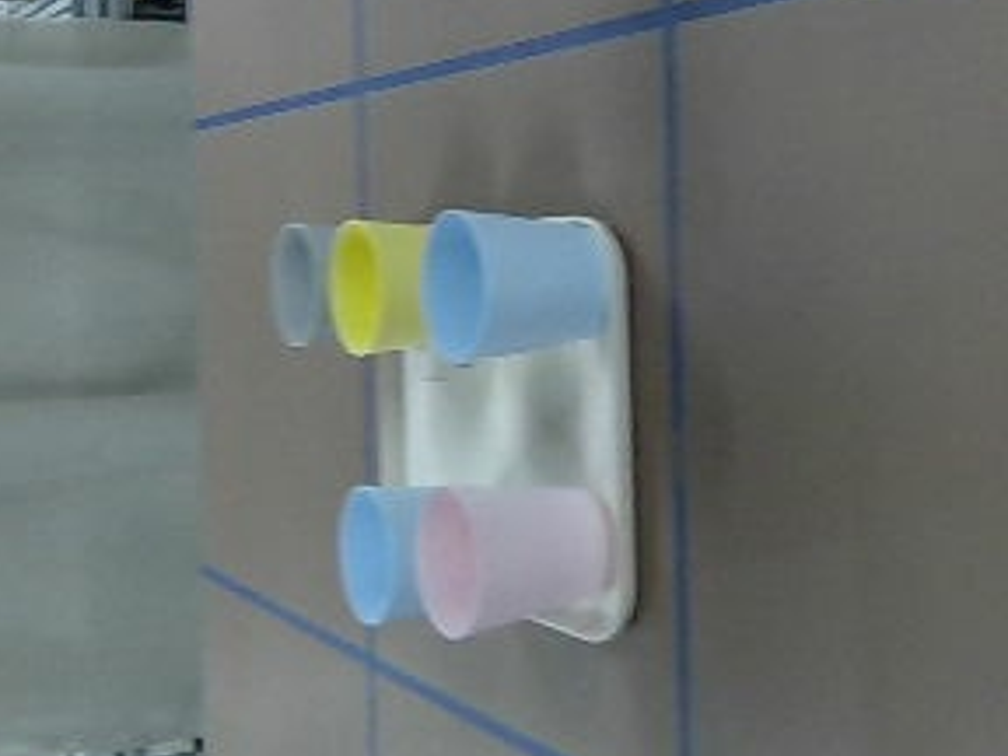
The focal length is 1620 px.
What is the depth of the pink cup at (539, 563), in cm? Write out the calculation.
Actual size ≈ 10.0 cm
Opposite edges: (418, 563), (610, 563)
Size in the image = 610 − 418 = 192 px
Depth = focal length × actual size ÷ size in the image = 1620 × 10.0 ÷ 192 = 84.4 cm
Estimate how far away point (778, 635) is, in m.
0.72
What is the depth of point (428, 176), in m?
1.03
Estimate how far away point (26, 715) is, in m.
1.93
